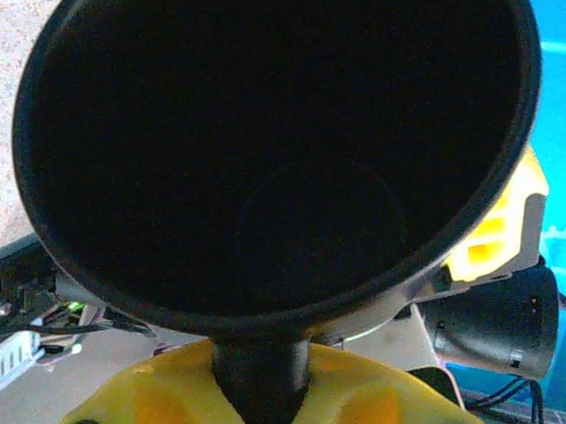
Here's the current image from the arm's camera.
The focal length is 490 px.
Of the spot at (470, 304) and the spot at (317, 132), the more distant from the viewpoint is the spot at (470, 304).
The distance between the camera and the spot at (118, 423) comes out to six centimetres.
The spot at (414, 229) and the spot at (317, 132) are four centimetres apart.
